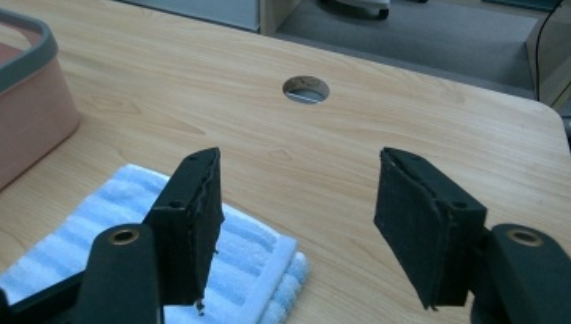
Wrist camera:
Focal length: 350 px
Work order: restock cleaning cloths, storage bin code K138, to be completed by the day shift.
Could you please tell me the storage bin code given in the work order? The storage bin code is K138.
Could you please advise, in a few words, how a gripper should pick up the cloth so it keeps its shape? Grip all the folded layers together, gently.
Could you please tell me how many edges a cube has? Twelve edges.
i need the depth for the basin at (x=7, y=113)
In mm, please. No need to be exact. 235
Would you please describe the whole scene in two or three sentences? A folded blue cloth lies on a light wood-grain table, with part of a pink container with a grey rim at the left. Two black gripper fingers reach in from the bottom of the view. The table has a round hole in it, and a grey floor area is visible beyond its far edge.
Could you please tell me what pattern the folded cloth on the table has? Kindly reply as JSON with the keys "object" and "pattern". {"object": "folded cloth", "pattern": "stripes"}
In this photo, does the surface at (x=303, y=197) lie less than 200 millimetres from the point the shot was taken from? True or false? false
